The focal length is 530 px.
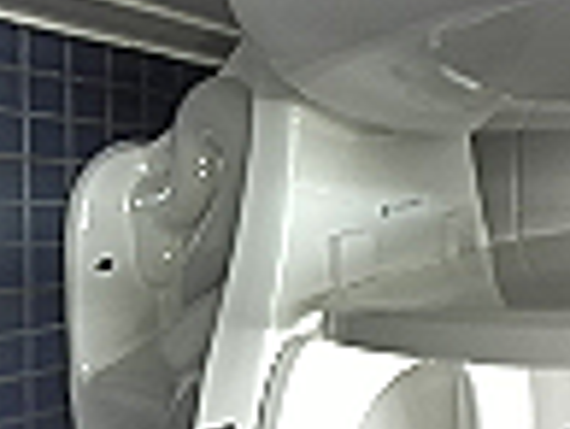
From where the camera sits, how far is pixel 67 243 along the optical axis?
0.68m

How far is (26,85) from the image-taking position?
2.149 ft

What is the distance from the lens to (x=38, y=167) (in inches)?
25.94

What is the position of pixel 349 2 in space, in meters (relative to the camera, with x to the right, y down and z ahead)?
(0.031, -0.100, 0.255)

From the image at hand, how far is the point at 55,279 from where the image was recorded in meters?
0.67

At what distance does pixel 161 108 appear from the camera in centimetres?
78.0

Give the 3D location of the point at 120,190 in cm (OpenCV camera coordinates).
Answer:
(-21.7, -3.0, 70.6)

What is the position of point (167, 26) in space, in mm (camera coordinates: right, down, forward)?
(-159, -254, 736)

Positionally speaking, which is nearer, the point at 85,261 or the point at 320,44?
the point at 320,44

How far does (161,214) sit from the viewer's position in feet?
2.27

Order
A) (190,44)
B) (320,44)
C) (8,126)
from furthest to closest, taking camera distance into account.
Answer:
(190,44)
(8,126)
(320,44)

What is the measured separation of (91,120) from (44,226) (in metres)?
0.15

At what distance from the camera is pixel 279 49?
1.010 feet

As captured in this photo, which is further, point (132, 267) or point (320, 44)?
point (132, 267)

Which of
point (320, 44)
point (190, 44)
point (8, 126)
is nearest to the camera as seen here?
point (320, 44)

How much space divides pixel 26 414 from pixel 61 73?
426mm

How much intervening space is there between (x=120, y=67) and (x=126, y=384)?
1.384 ft

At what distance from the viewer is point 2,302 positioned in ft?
2.04

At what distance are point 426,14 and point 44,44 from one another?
57.8 centimetres

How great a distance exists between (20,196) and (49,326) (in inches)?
6.41

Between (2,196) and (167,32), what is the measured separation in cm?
31.3

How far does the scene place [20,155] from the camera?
0.65 meters
